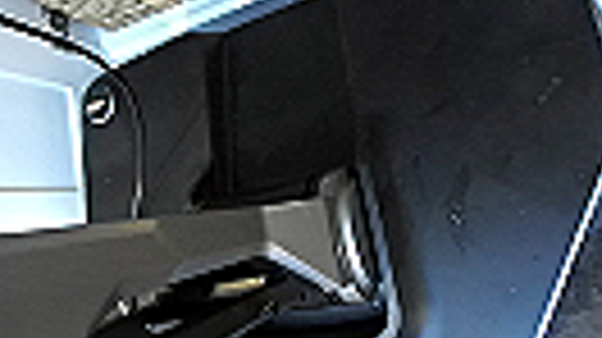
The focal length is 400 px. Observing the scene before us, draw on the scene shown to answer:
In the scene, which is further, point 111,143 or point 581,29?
point 111,143

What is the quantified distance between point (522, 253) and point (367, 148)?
17.8cm

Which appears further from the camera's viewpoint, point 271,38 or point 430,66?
point 271,38

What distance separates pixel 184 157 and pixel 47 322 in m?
0.401

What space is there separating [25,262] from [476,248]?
0.341 meters

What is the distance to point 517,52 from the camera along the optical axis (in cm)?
37.1

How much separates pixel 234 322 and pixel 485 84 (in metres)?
0.316

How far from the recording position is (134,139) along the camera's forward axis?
564 millimetres

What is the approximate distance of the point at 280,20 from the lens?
1.796 ft

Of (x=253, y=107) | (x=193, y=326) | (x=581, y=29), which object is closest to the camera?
(x=193, y=326)

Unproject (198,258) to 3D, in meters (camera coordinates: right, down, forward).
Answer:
(-0.050, 0.043, 0.194)

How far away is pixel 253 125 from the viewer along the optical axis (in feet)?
1.710

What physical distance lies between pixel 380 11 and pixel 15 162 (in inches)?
24.00

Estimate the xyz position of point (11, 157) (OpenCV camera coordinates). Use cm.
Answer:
(-46.1, -1.7, 65.8)

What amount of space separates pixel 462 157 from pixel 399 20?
0.164m

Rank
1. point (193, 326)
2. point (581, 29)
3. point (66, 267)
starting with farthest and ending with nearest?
1. point (581, 29)
2. point (193, 326)
3. point (66, 267)

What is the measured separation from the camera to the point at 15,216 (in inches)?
25.09

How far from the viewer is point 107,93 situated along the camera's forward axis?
588 mm

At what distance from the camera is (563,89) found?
13.80 inches

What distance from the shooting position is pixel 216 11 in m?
0.762

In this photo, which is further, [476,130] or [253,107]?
[253,107]

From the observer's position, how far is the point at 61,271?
139 mm

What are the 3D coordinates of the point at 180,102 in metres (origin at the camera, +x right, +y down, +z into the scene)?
(-0.159, -0.087, 0.541)
